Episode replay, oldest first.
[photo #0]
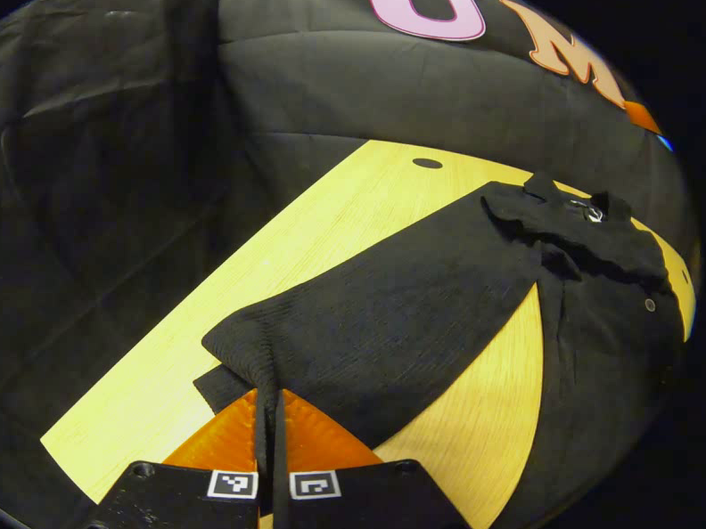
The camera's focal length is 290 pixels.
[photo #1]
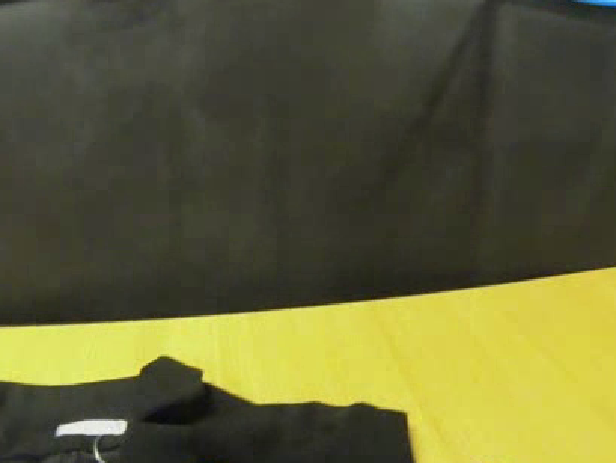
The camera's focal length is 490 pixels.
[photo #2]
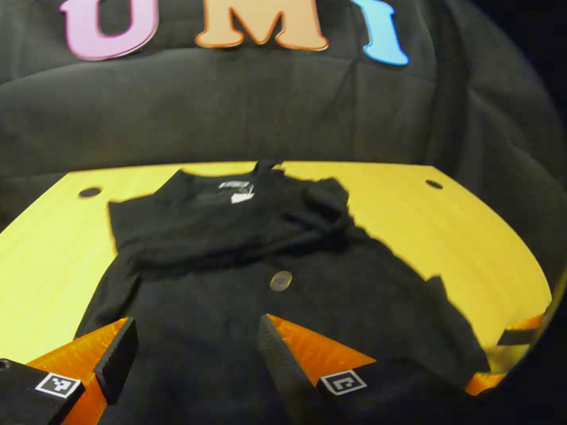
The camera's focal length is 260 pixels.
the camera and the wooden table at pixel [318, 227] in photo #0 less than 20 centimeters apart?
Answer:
No
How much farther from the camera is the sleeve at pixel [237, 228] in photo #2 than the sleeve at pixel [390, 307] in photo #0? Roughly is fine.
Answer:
6 centimeters
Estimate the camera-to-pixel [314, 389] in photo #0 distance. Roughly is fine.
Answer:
Approx. 16 centimeters
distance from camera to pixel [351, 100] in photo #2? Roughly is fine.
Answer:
Approx. 60 centimeters
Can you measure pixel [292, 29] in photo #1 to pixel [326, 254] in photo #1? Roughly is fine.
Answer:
Approx. 26 centimeters
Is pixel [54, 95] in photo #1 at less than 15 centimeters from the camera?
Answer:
No
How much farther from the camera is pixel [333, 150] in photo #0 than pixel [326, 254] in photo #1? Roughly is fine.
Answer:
18 centimeters
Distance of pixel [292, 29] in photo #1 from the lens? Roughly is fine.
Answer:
Approx. 38 centimeters
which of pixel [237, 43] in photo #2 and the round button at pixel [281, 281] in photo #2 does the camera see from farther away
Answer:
Pixel [237, 43] in photo #2
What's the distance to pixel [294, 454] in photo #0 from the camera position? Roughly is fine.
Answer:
Approx. 8 centimeters
